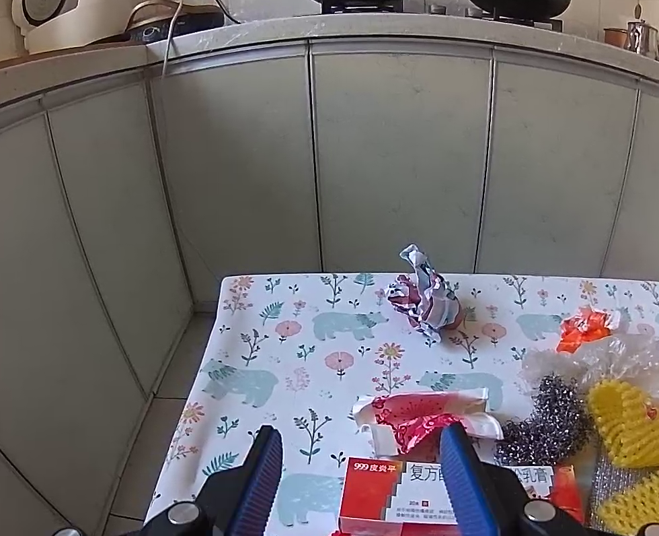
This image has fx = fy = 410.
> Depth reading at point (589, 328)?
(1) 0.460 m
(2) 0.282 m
2
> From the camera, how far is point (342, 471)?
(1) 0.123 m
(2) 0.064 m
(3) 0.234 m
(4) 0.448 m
3
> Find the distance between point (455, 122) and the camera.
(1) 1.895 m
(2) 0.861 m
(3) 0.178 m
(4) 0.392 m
2
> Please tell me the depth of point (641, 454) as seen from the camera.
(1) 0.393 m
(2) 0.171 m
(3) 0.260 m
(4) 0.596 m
2
